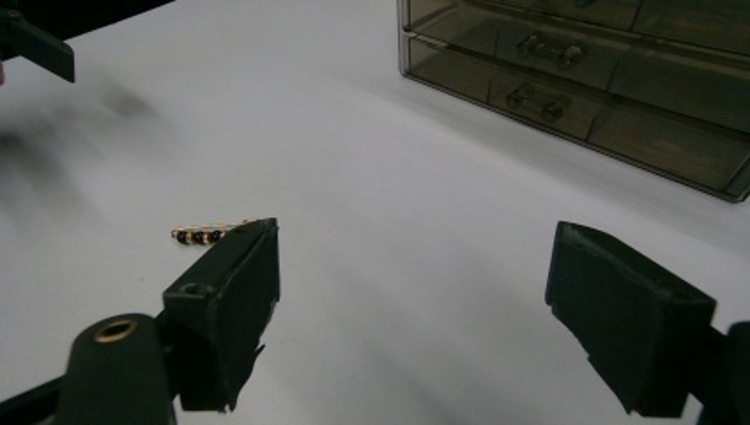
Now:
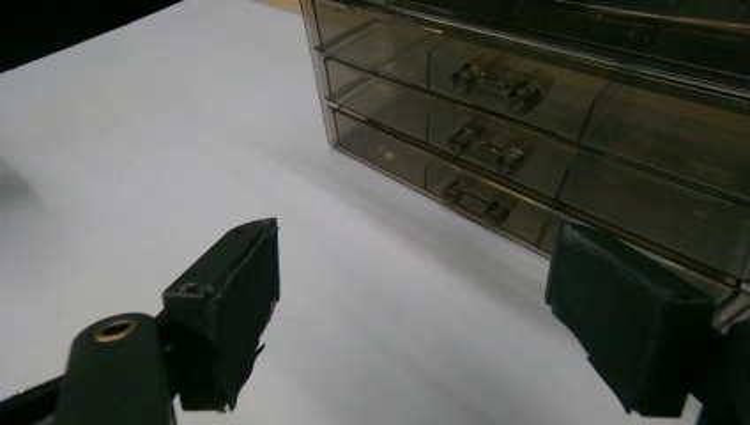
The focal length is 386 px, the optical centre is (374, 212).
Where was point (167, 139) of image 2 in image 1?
[257, 71]
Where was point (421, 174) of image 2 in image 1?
[485, 89]
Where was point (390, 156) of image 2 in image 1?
[457, 77]
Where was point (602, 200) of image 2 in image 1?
[647, 84]
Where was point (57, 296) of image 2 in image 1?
[185, 174]
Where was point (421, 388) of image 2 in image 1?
[492, 231]
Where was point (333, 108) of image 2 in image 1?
[410, 37]
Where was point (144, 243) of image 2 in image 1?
[250, 140]
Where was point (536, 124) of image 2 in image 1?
[594, 22]
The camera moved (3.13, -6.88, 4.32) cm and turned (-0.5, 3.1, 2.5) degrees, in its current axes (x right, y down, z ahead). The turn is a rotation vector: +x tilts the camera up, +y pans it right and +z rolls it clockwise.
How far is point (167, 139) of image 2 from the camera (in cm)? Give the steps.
In image 1: (257, 71)
Lens distortion: small
Corrected for the turn = (257, 71) rotated by (0.5, -3.1, -2.5) degrees = (227, 70)
Shift in y = 70 - 139 = -69 px
Pixels from centre = 70 - 212 = -142 px
Depth = (focal length × move down - pixels from centre × move ahead) / shift = (386 × (-6.88) - (-142) × 4.32) / (-69) = (-2655.68 - (-613.44)) / (-69) = -2042.24 / (-69) = 29.6 cm
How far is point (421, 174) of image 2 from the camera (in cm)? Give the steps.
In image 1: (485, 89)
Lens distortion: small
Corrected for the turn = (485, 89) rotated by (0.5, -3.1, -2.5) degrees = (458, 83)
Shift in y = 83 - 174 = -91 px
Pixels from centre = 83 - 212 = -129 px
Depth = (focal length × move down - pixels from centre × move ahead) / shift = (386 × (-6.88) - (-129) × 4.32) / (-91) = (-2655.68 - (-557.28)) / (-91) = -2098.4 / (-91) = 23.1 cm
